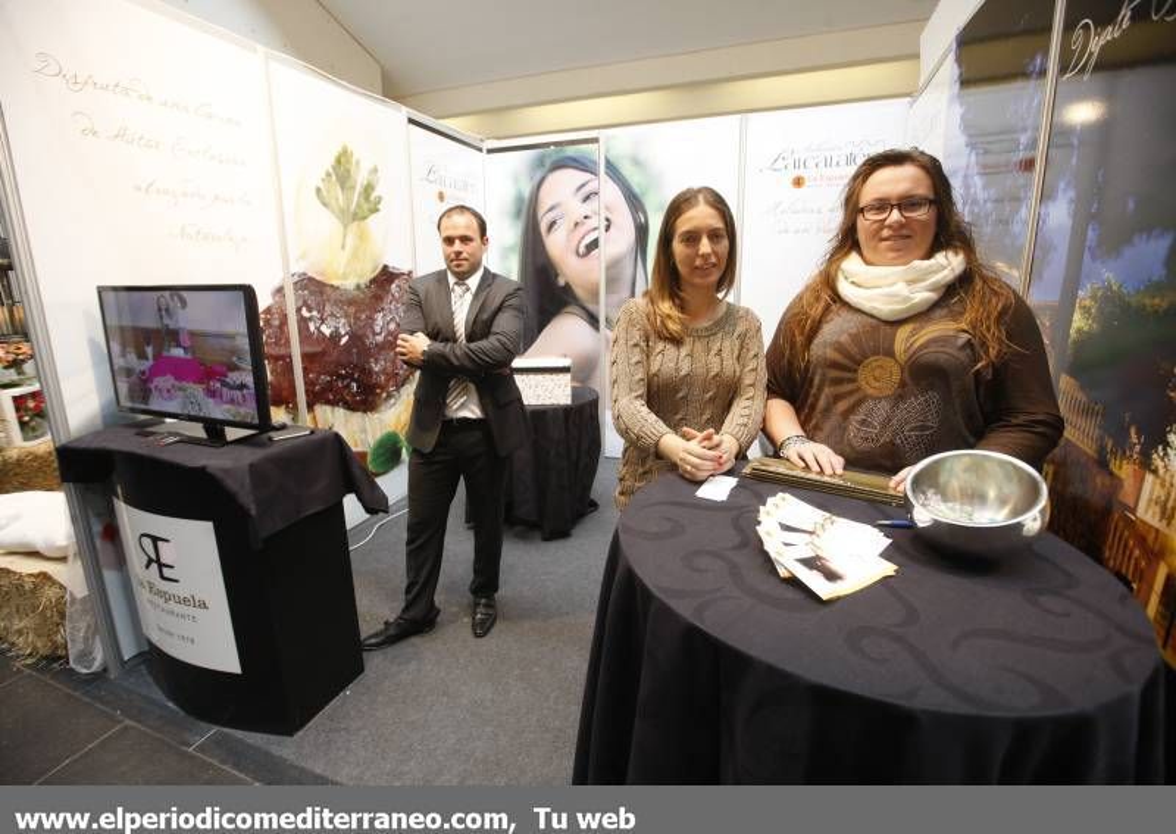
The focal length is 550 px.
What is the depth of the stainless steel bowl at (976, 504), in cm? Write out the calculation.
Edges: (905, 502), (1049, 502)
True span ≈ 27.6 cm
Span in pixels = 1049 − 905 = 144 px
Depth = focal length × true span / span in pixels = 550 × 27.6 / 144 = 105.4 cm
